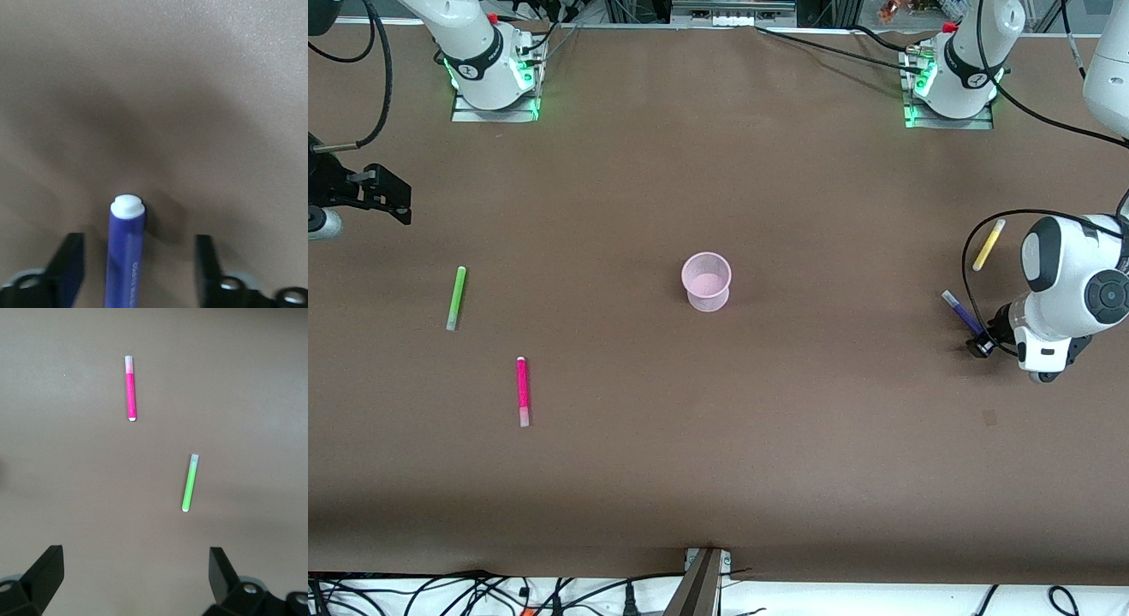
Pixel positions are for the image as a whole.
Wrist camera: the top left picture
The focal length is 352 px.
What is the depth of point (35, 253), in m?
0.170
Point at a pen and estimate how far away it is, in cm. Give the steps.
Position in the image: (123, 266)
Edges: (107, 263), (141, 266)
Apparent size = √((141 - 107)² + (266 - 263)²) = 34 px
True size ≈ 1.5 cm
Distance = focal length × true size / apparent size = 352 × 1.5 / 34 = 15.5 cm
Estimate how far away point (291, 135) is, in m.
0.148
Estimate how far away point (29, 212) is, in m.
0.165
